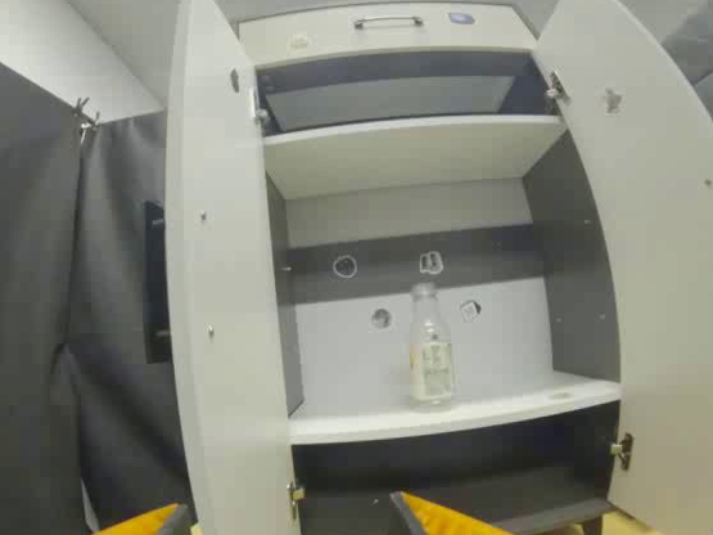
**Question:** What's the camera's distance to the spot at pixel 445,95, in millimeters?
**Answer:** approximately 751 millimeters

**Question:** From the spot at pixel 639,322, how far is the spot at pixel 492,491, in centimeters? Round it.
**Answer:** approximately 42 centimeters

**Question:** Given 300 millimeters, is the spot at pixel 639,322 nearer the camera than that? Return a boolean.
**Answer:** false

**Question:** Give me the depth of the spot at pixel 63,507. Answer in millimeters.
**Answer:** approximately 666 millimeters

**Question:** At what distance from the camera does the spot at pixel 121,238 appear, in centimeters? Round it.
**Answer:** approximately 105 centimeters

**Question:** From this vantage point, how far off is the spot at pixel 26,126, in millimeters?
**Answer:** approximately 903 millimeters

